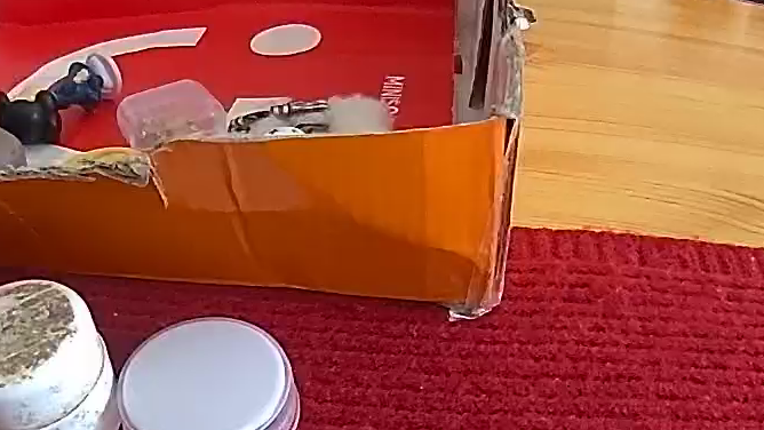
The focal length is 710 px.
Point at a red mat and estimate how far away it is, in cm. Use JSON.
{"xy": [631, 396], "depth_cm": 13.8}
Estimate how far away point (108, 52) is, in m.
0.288
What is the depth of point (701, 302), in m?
0.156
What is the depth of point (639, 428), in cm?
13.2
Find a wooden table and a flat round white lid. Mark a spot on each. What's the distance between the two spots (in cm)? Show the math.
Wooden table: at (723, 121), depth ≈ 23.3 cm
Flat round white lid: at (208, 401), depth ≈ 13.4 cm
Gap in the image plane ≈ 20.7 cm
Depth gap = 23.3 - 13.4 = 9.9 cm
Distance = √(gap in the image plane² + depth gap²) = √(20.7² + 9.9²) = 22.9 cm
